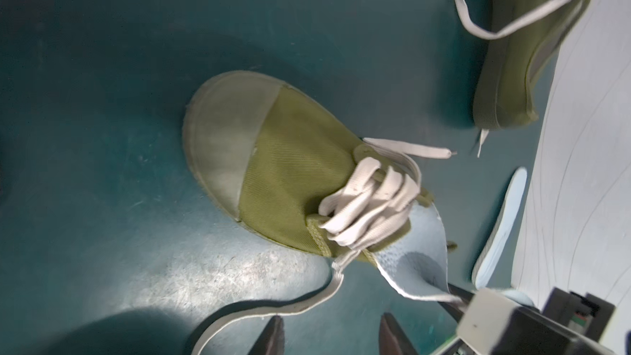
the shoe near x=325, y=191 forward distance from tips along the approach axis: 8 centimeters.
